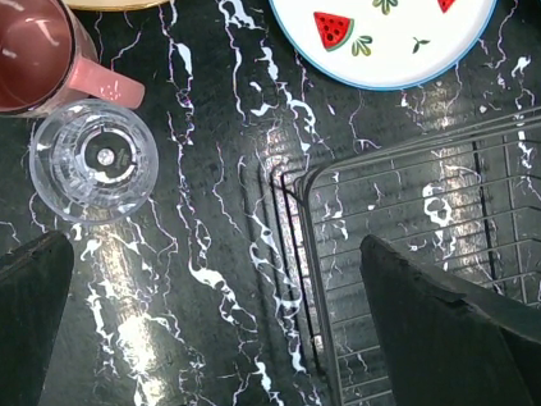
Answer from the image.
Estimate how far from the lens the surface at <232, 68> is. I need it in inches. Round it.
16

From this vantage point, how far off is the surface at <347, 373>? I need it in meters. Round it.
0.48

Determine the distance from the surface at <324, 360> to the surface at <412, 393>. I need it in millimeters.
371

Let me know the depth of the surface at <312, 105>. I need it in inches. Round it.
17

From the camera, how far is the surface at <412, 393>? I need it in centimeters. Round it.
12

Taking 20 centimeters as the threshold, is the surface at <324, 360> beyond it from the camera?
Yes.

